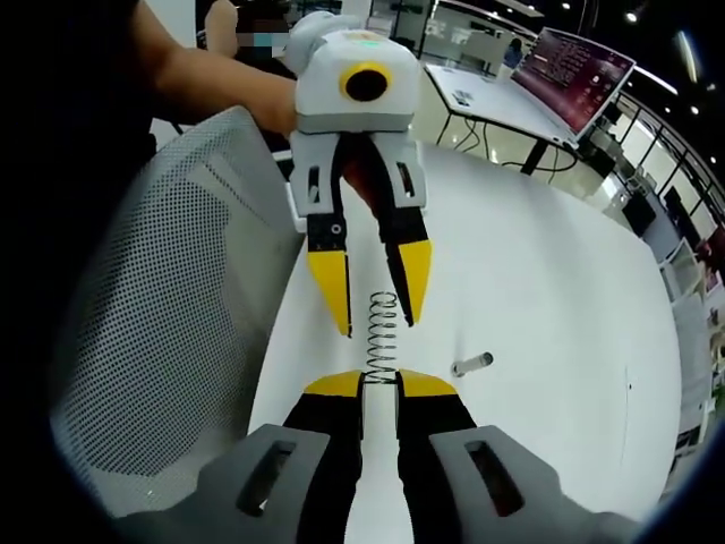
what's the real distance the point at 314,126 to the point at 334,330
Answer: 18.2 centimetres
What's the z-distance of the point at 386,417 from the camera?
Answer: 18.8 centimetres
Can you see whether the point at 334,330 or the point at 479,459 is farther from the camera?
Answer: The point at 334,330
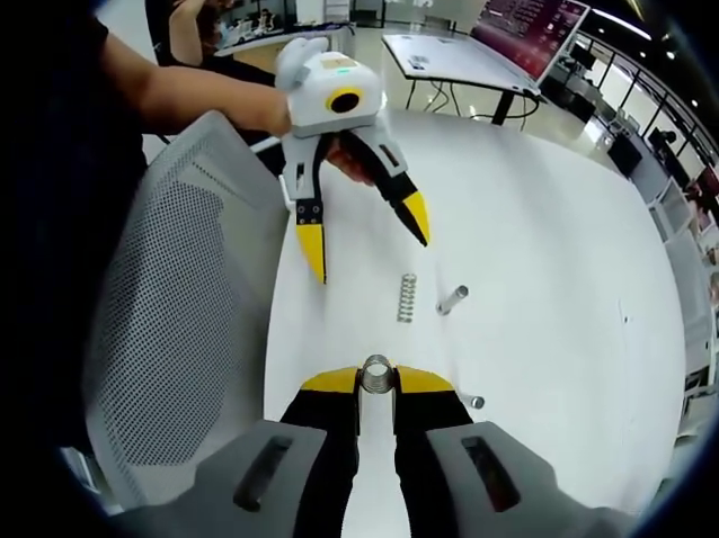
what's the real distance the point at 516,88 to the point at 312,209
Answer: 40.7 centimetres
What's the z-distance of the point at 548,177 from the camera?
Answer: 35.7 centimetres
Can you see whether the point at 432,388 or the point at 312,209 is farther from the camera?
Answer: The point at 312,209
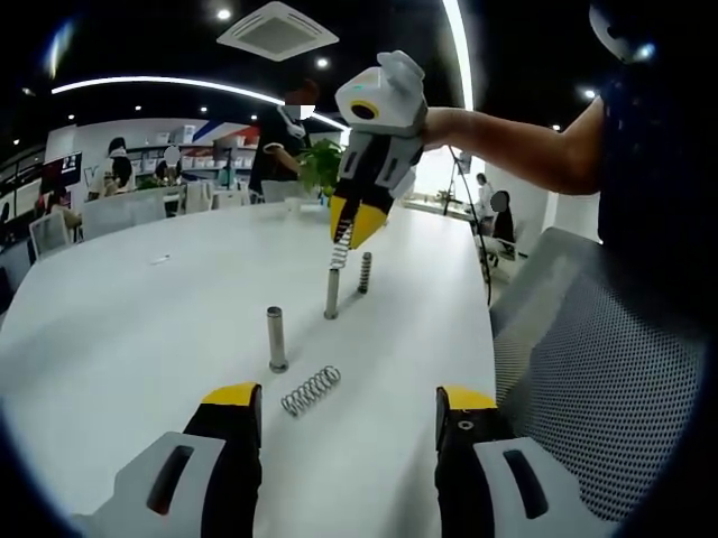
what's the real distance the point at 502,363 to the point at 181,337
Answer: 36.2 centimetres
What's the z-distance of the point at 370,278 from the camera?
Answer: 40.0 centimetres
Can you see whether the point at 502,363 or the point at 181,337 is farther from the camera?
Answer: The point at 502,363
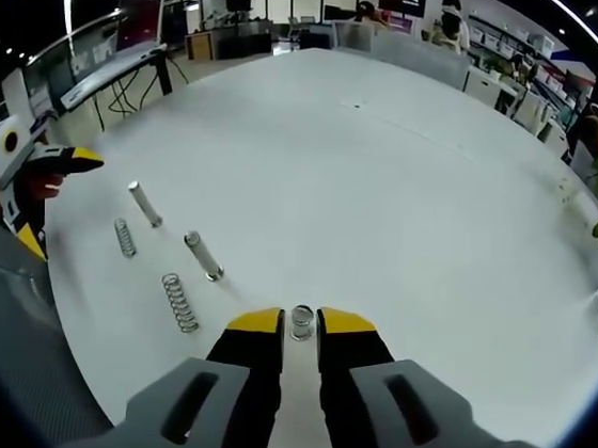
what's the real distance the point at 241,84 to the point at 372,42
Answer: 71.7 centimetres
What's the z-distance of the point at 302,386 from the camera?
Answer: 13.2 centimetres
Can you see whether the point at 241,84 or the point at 365,38 is farther from the camera?
Answer: The point at 365,38
